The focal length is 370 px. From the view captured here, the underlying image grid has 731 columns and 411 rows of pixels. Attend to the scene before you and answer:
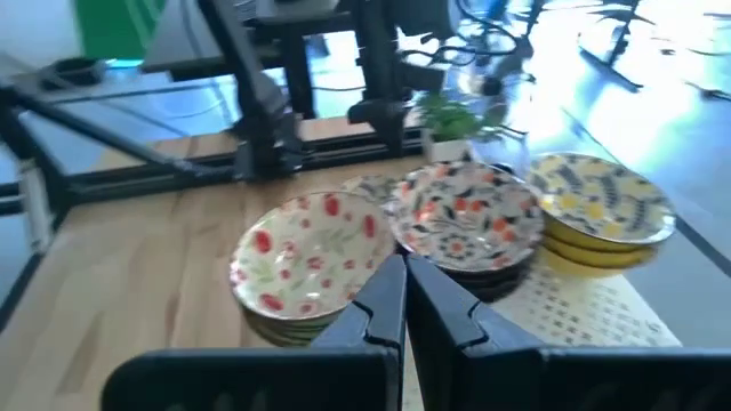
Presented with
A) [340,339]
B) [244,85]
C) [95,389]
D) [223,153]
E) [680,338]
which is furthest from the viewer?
[680,338]

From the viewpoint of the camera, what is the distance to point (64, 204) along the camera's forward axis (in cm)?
65.5

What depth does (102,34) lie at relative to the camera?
9.053 feet

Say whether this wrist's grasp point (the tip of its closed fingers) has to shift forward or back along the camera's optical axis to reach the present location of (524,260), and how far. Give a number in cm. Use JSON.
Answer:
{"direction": "forward", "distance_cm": 15.1}

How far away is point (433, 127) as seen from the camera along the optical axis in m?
0.66

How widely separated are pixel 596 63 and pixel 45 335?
3949 millimetres

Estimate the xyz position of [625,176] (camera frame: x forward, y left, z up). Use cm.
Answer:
(34.0, -23.3, 2.7)

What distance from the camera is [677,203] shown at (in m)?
1.95

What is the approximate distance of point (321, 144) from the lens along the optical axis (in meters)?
0.77

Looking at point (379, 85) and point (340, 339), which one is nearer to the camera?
point (340, 339)

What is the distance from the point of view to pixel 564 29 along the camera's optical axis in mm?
3481

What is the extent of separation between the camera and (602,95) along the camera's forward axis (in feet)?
9.34

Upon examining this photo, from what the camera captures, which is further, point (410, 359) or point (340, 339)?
point (410, 359)

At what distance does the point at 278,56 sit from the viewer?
1042 mm

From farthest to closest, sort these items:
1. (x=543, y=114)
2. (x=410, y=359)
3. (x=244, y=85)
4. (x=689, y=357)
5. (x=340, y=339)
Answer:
(x=543, y=114)
(x=244, y=85)
(x=410, y=359)
(x=340, y=339)
(x=689, y=357)

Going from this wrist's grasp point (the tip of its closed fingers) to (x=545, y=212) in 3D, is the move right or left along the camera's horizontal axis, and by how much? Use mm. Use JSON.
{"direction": "right", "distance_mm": 126}

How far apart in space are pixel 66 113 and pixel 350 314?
2.308 feet

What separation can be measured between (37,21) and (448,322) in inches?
154.70

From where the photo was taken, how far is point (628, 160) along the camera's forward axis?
88.16 inches

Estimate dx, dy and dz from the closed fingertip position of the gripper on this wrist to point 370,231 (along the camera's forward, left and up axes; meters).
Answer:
(0.185, 0.012, -0.002)

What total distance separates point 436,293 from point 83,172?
85.5 cm

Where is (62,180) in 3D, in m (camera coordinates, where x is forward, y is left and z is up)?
(0.633, 0.537, 0.043)

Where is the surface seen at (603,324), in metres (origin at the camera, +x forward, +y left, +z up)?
(0.314, -0.198, -0.102)

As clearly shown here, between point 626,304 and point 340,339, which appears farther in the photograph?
point 626,304

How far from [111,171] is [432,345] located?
829 millimetres

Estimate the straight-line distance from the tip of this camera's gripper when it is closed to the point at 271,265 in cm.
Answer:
20.8

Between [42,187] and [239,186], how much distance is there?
31.1 centimetres
